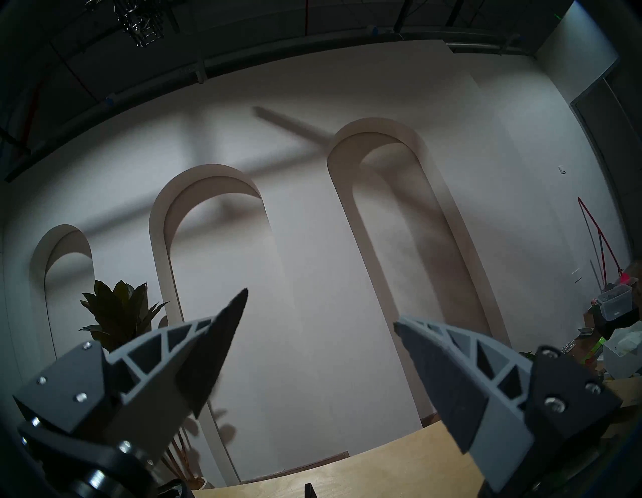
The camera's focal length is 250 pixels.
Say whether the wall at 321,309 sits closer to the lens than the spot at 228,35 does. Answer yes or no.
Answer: yes
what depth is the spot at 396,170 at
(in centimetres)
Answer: 191.1 cm
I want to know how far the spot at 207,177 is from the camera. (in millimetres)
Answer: 1798 mm
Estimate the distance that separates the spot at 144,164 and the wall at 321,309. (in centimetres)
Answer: 164.6 cm
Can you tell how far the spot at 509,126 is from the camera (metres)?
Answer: 2.089 m
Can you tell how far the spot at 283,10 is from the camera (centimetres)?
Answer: 279.1 cm
